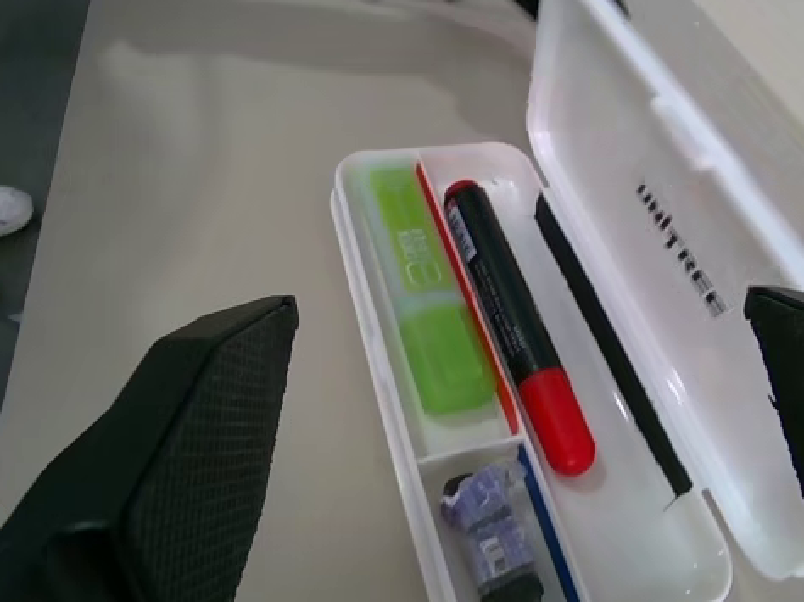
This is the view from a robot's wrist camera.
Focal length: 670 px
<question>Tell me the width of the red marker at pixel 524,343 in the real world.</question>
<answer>Probably around 1.7 cm.</answer>
